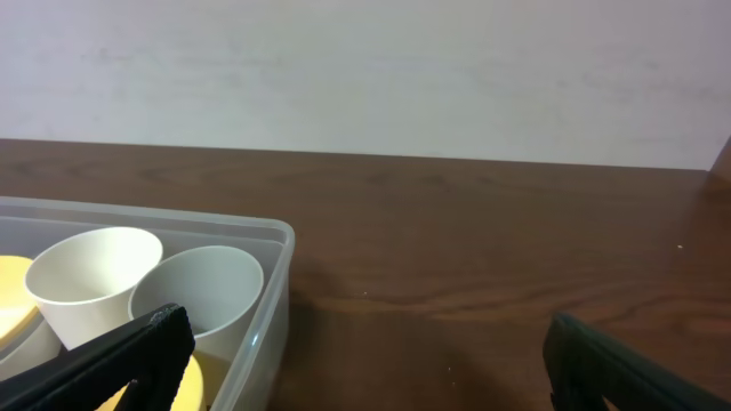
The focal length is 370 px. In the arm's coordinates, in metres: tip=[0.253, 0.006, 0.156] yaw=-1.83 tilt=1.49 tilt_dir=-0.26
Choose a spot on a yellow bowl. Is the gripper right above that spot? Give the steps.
Yellow bowl: pixel (18, 309)
Going straight down, the gripper lands: below the image
Error right in the image ~ -0.215 m
Error up in the image ~ 0.101 m
Image right, in the arm's axes = (cos(yaw), sin(yaw)) = (cos(-1.83), sin(-1.83)) = (-0.256, -0.967)
Image up, in the arm's axes = (-sin(yaw), cos(yaw)) = (0.967, -0.256)
Move = error right * image right + error up * image up = -0.215 * (-0.256, -0.967) + 0.101 * (0.967, -0.256) = (0.153, 0.182) m
New position = tip + move = (0.253, 0.006) + (0.153, 0.182) = (0.406, 0.188) m
Length of the move = sqrt(0.153**2 + 0.182**2) = 0.238 m
Lined up (within 0.02 m)? 0.238 >= 0.02, so no
